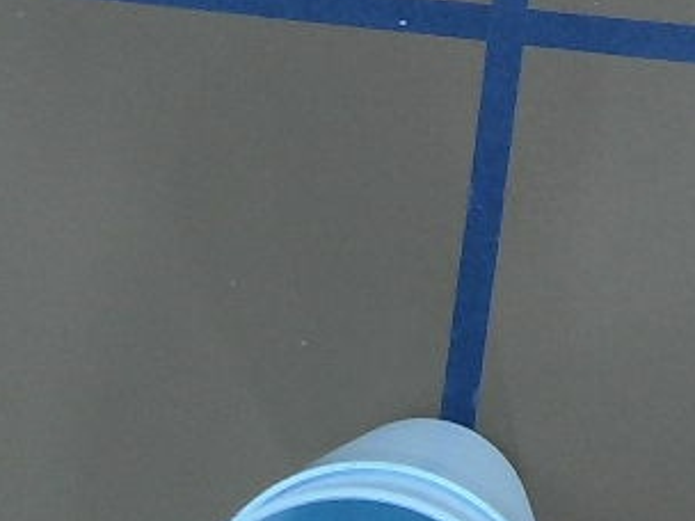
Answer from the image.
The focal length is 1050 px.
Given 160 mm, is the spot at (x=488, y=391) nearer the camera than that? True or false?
false
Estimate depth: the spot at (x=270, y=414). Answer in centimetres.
about 30.4 cm
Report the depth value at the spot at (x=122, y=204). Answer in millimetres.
about 308 mm
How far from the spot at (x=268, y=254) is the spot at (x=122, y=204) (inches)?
about 1.8 in
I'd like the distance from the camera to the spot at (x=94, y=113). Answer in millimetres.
about 308 mm
